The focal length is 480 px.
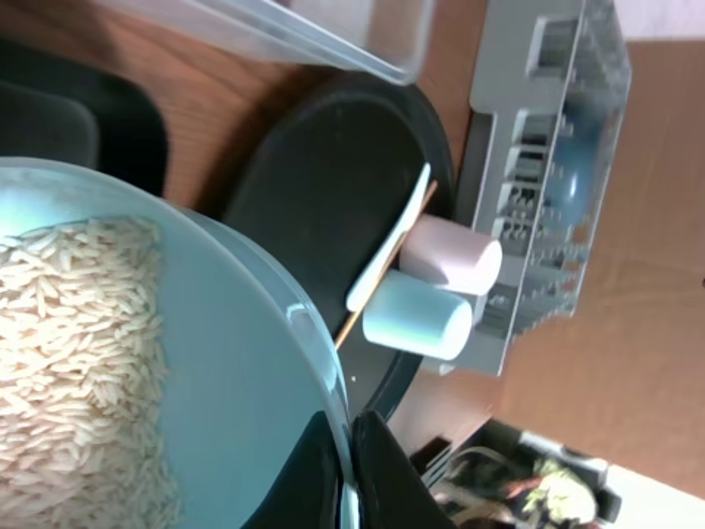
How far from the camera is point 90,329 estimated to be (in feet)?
0.40

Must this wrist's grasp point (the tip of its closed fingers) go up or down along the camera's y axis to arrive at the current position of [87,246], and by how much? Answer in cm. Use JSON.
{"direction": "up", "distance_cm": 3.9}

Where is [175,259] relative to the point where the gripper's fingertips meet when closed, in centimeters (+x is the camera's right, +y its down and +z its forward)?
(-4.3, -3.5, 2.5)

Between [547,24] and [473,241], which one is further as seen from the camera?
[547,24]

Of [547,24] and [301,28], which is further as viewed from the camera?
[547,24]

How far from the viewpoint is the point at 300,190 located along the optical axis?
33.9 centimetres

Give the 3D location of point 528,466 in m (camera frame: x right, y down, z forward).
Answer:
(1.104, 1.272, 2.996)

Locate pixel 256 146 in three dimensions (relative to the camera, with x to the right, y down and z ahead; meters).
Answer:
(-0.061, -0.074, 0.300)

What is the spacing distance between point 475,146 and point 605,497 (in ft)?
9.65

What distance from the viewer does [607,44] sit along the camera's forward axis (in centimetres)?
63.6

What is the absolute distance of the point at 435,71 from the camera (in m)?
0.47

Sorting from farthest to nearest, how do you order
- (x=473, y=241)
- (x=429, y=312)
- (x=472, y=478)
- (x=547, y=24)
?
(x=472, y=478), (x=547, y=24), (x=473, y=241), (x=429, y=312)

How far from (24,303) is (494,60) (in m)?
0.53

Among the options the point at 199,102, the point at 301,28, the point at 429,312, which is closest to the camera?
the point at 301,28

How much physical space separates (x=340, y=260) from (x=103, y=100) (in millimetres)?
233

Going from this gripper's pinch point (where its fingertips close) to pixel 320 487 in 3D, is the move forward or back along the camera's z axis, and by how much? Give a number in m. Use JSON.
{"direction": "back", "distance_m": 0.032}

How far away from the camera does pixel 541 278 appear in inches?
33.82

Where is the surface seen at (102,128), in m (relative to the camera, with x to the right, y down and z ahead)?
(-0.114, -0.062, 0.214)

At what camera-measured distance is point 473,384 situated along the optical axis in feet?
2.79

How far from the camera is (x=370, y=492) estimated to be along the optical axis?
63 mm

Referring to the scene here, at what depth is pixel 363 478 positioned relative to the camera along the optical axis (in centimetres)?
6.5

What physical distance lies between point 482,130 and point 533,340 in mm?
618

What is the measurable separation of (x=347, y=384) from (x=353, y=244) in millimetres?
143

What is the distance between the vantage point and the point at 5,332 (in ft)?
0.38

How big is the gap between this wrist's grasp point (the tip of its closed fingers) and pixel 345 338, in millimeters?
349

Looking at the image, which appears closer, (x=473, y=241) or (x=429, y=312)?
(x=429, y=312)

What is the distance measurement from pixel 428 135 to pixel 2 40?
0.37 m
